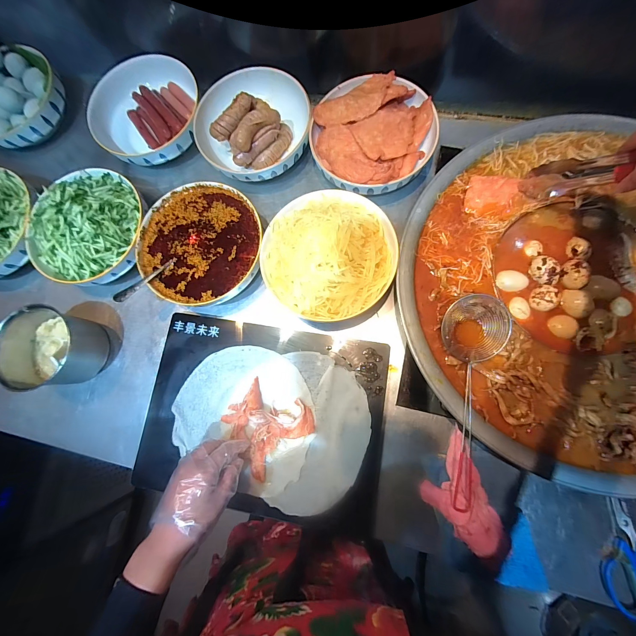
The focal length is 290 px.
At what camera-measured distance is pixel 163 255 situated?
527 millimetres

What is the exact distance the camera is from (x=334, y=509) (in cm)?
44.8

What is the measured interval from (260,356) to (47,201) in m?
0.447

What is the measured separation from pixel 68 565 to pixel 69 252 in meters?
0.940

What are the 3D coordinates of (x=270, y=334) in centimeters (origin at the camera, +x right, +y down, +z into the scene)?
(-8.3, 2.9, 51.1)

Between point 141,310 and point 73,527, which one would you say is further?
point 73,527

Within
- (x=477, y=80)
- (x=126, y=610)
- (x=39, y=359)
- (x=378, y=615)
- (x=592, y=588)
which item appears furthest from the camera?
(x=477, y=80)

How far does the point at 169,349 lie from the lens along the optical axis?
1.715 feet

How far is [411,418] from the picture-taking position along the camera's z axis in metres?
0.490

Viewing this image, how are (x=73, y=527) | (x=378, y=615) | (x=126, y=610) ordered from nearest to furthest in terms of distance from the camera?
(x=378, y=615), (x=126, y=610), (x=73, y=527)

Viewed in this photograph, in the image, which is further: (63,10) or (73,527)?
(73,527)

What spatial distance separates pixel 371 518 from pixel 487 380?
276 millimetres

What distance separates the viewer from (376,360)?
484mm

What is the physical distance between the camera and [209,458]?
383mm

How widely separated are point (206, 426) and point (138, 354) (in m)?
0.202

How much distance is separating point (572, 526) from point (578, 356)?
0.835 feet

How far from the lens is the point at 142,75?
0.621 m

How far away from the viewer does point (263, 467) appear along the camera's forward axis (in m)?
0.462

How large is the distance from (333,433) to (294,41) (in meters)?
0.796

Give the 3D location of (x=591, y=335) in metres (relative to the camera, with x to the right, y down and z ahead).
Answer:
(0.409, 0.026, 0.436)

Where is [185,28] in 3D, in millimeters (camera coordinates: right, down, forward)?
(-287, -629, 633)

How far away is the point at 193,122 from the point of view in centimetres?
57.2
